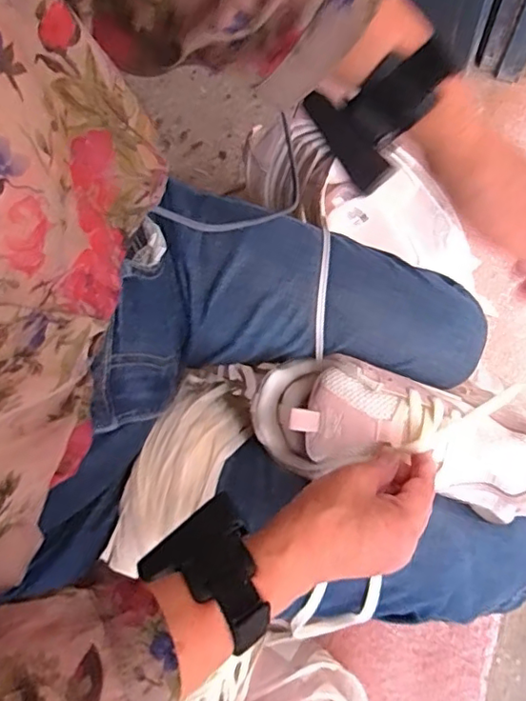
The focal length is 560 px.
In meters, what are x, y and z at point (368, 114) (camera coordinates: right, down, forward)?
(0.061, -0.138, 0.308)

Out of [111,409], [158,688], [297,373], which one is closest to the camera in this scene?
[158,688]

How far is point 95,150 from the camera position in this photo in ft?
0.862

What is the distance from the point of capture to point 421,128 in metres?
0.288

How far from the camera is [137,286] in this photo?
375 mm

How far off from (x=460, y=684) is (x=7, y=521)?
755 millimetres

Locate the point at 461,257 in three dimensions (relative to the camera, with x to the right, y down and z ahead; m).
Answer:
(0.230, -0.110, 0.629)

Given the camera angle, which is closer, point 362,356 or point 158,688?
point 158,688

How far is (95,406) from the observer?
1.180ft

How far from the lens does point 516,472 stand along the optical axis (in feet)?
1.334

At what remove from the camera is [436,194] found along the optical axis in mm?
620

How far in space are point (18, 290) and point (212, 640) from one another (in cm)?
19.9

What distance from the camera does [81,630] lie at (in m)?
0.297

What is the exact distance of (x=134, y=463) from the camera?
1.449ft

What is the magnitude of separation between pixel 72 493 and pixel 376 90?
0.313m

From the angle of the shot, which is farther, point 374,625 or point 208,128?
point 208,128

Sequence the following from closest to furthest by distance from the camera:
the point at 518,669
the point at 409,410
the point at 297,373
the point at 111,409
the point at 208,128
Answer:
1. the point at 111,409
2. the point at 409,410
3. the point at 297,373
4. the point at 518,669
5. the point at 208,128

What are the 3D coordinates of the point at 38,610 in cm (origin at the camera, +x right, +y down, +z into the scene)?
(-10.9, 12.4, 30.6)

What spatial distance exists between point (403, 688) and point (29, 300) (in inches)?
31.26

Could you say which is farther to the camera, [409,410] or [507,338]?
[507,338]

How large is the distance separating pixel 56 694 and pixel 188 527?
11.6 cm

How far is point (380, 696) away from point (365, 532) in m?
0.593

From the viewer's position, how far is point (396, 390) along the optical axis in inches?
16.84
